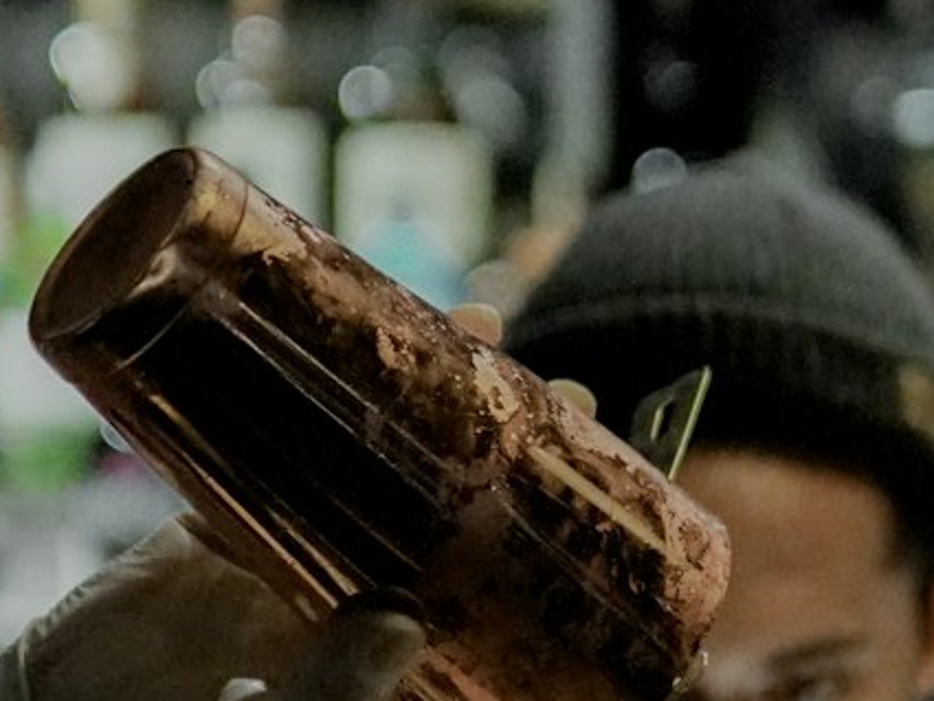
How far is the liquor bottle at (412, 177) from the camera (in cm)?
301.4
